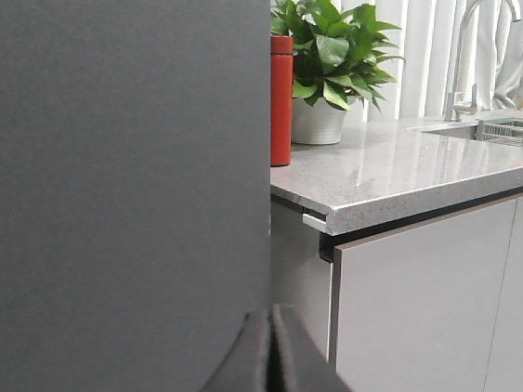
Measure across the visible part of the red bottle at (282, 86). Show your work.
Physical span: about 23.5 cm
Endpoints: (282, 35), (282, 165)
Span in pixels = 165 - 35 = 130 px
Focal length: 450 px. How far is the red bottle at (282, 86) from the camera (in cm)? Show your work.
Distance from the camera = focal length * physical span / span in pixels = 450 * 23.5 / 130 = 81.3 cm
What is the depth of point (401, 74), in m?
1.622
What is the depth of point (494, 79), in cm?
198.1
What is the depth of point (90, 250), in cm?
38.1
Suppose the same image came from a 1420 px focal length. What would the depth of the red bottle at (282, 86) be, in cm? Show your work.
Distance from the camera = focal length * physical span / span in pixels = 1420 * 23.5 / 130 = 256.7 cm
